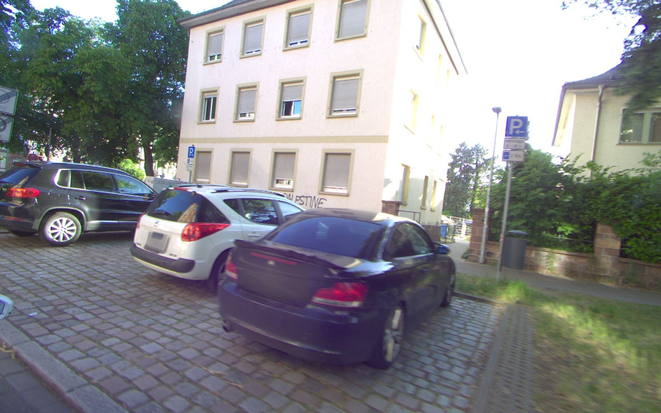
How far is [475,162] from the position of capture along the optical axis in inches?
2433

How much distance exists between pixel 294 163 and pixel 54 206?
9259mm

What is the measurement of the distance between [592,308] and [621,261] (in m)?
4.36

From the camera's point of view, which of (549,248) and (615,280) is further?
(549,248)

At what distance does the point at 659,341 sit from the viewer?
14.7 feet

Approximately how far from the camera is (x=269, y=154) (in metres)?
15.4

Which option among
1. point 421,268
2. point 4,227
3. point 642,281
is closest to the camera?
point 421,268

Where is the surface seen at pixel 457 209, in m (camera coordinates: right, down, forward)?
(21.39, -1.06, 57.93)

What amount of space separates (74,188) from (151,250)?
3684 mm

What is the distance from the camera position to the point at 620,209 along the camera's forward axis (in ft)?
29.3

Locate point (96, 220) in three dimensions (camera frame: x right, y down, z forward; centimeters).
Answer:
(-512, 9, 738)

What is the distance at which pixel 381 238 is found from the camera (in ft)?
11.1

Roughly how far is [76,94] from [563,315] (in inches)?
910

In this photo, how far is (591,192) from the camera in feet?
31.2

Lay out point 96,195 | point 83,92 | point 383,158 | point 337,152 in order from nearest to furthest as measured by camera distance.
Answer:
1. point 96,195
2. point 383,158
3. point 337,152
4. point 83,92

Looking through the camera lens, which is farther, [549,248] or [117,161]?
[117,161]

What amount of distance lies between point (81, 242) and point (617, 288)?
13.0m

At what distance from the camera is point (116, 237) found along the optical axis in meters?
8.75

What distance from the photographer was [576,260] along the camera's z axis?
373 inches

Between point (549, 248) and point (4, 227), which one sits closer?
point (4, 227)

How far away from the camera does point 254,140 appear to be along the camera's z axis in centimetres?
1591

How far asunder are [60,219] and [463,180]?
65047 millimetres

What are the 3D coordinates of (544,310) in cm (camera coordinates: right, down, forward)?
(346, 149, 552)
